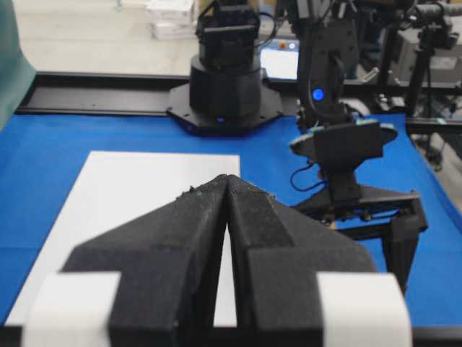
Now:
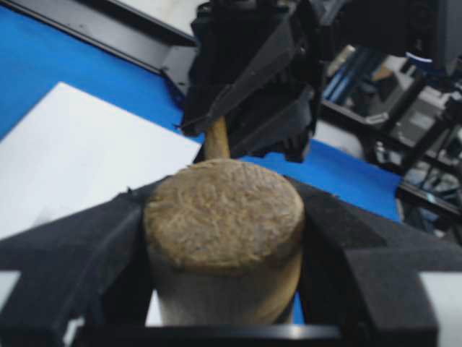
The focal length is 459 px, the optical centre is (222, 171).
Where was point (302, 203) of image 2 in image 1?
moved
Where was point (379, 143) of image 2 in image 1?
[381, 95]
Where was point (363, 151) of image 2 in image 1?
[367, 107]
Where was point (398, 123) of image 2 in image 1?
[390, 71]
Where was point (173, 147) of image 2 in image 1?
[195, 164]
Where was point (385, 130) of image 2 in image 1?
[382, 82]
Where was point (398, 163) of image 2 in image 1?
[402, 104]
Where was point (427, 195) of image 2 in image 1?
[438, 120]
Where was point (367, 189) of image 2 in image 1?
hidden
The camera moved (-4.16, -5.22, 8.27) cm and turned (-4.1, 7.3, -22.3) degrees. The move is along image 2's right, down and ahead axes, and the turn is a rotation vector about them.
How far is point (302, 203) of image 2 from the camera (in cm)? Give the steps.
Same point in image 1: it moved, so can't triangulate
Depth by eye ≈ 12.6 cm
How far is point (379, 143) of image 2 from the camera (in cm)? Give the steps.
Same point in image 1: (381, 95)
Lens distortion: small
Without the rotation = (381, 95) rotated by (4.1, -7.3, 22.3) degrees = (343, 119)
Shift in x = 343 − 379 = -36 px
Pixels from centre = 343 − 222 = 121 px
Depth = (focal length × move right − pixels from centre × move ahead) ÷ shift = (459 × (-4.16) − 121 × 8.27) ÷ (-36) = (-1909.44 − 1000.67) ÷ (-36) = -2910.11 ÷ (-36) = 80.8 cm
